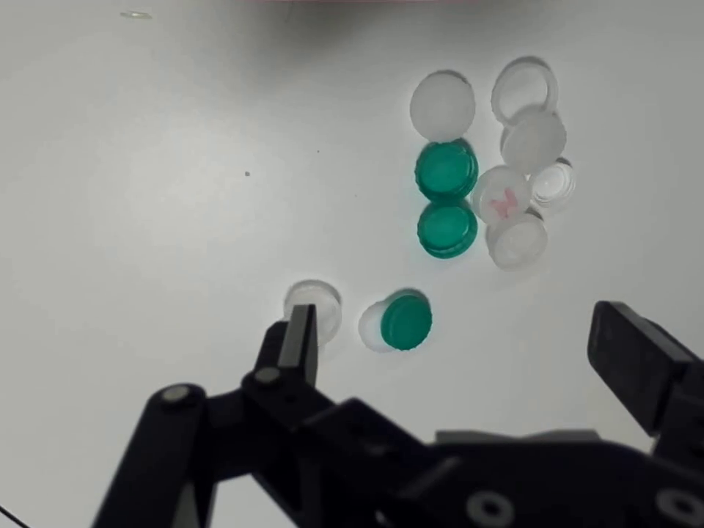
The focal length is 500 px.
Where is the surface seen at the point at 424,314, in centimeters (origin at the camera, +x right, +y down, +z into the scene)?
(5.3, 3.7, 36.5)

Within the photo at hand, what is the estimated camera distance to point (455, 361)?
40.7cm

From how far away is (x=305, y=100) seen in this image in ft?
0.96

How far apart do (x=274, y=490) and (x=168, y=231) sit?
237 millimetres

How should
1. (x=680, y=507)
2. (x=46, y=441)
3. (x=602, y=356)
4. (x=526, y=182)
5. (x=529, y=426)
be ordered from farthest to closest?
1. (x=529, y=426)
2. (x=46, y=441)
3. (x=526, y=182)
4. (x=602, y=356)
5. (x=680, y=507)

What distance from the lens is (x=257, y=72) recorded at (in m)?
0.28

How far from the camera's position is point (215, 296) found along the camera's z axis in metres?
0.34

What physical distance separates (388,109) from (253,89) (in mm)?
81

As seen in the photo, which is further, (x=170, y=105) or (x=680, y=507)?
(x=170, y=105)

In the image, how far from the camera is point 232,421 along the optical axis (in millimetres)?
110

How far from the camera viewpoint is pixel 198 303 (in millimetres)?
341

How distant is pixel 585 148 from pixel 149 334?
324 mm

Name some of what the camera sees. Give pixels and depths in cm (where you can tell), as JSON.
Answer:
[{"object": "green disc", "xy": [447, 171], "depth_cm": 32.6}, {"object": "pale clear disc", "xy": [369, 326]}]

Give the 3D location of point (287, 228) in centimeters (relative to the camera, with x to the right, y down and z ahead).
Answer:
(-4.2, -2.3, 32.8)

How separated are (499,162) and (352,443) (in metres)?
0.28

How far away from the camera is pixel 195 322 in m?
0.35

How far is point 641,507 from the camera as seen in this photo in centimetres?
6.9

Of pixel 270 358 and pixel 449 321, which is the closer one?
pixel 270 358
